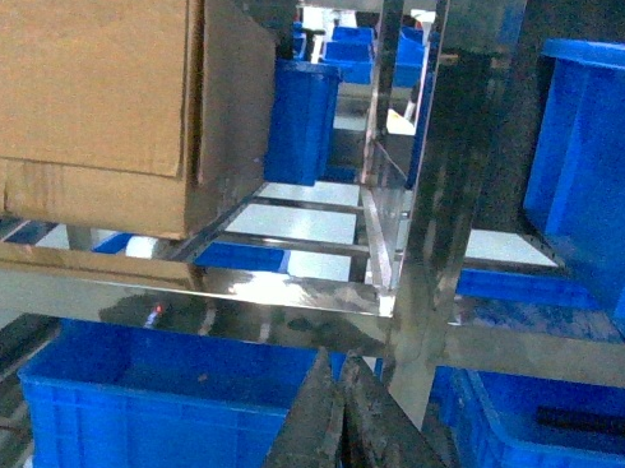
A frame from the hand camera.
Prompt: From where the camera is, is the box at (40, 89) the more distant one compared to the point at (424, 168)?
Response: Yes.

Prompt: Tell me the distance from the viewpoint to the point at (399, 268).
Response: 0.343 m.

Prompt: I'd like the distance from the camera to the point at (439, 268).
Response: 0.332 m.

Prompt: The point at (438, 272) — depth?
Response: 0.333 m.

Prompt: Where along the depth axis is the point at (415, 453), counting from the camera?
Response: 0.072 m.

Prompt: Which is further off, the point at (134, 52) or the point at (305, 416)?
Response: The point at (134, 52).

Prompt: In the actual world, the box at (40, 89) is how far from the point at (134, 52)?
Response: 0.083 m.

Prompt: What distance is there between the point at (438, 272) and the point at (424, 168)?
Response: 0.070 m.

